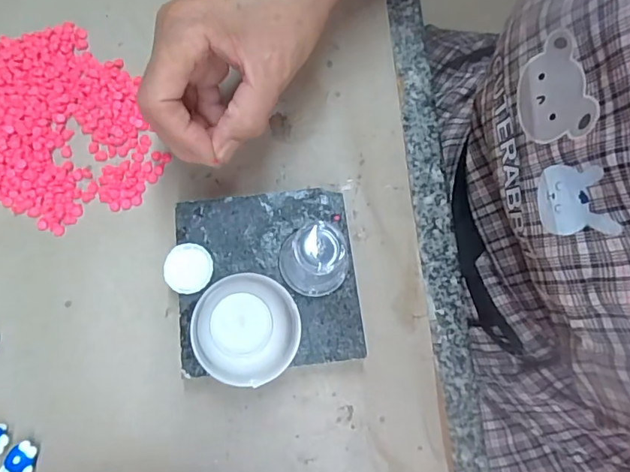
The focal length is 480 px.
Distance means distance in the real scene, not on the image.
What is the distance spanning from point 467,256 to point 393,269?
73 millimetres

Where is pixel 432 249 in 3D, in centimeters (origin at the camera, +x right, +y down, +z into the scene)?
(7.2, 0.8, 30.5)

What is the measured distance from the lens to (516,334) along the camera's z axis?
13.18 inches

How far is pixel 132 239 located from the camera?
0.934ft

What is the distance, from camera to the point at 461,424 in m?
0.282

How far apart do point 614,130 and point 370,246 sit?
13.6cm

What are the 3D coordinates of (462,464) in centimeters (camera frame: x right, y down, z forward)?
(8.0, 12.4, 27.8)

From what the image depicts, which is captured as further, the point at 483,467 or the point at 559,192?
the point at 483,467

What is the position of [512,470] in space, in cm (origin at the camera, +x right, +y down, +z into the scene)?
(13.2, 15.8, 34.7)

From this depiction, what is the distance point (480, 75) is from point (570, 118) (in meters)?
0.200

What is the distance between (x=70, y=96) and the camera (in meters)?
0.296

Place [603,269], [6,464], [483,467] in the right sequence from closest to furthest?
1. [603,269]
2. [6,464]
3. [483,467]

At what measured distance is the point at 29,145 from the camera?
28.3cm

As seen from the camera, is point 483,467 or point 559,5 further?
point 483,467

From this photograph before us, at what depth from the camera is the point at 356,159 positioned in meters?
0.308

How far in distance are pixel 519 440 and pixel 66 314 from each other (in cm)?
31.9

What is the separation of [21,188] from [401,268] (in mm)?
237

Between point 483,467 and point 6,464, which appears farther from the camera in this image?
point 483,467

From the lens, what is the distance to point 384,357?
0.280 meters

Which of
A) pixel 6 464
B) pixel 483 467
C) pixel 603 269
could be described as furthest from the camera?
pixel 483 467

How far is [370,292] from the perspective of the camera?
28.8 centimetres

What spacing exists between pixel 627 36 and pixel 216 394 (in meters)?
0.253

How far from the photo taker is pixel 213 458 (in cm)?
26.0
